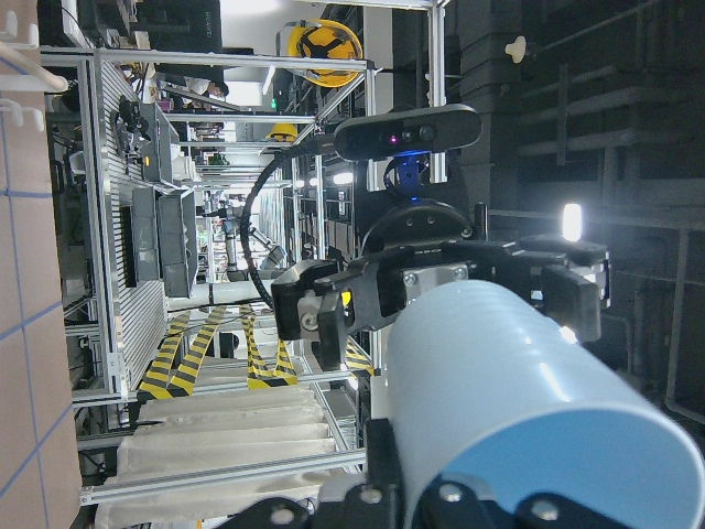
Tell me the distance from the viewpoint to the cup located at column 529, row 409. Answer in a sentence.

In camera coordinates, the cup located at column 529, row 409 has a depth of 10.8 cm.

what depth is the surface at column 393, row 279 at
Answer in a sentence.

The surface at column 393, row 279 has a depth from the camera of 24.7 cm.

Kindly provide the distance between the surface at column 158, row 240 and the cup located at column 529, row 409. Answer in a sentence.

The distance from the surface at column 158, row 240 to the cup located at column 529, row 409 is 205.7 cm.

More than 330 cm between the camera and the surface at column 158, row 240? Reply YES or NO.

NO

